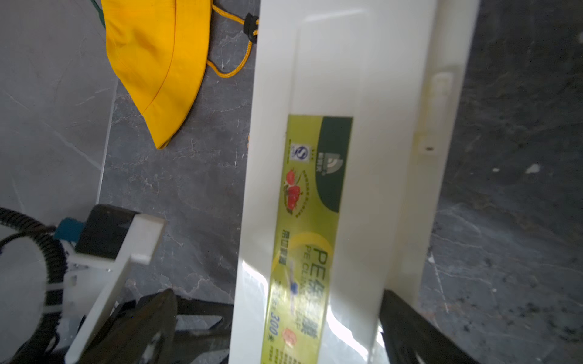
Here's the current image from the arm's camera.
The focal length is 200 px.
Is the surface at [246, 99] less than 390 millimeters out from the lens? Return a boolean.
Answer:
True
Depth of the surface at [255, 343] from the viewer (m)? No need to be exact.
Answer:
0.11 meters.
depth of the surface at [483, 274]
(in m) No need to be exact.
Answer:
0.14 meters.
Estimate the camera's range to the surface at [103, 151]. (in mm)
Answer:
366 millimeters.
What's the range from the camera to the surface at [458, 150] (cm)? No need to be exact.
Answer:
14 centimeters.
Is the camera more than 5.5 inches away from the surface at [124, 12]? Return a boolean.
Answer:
True
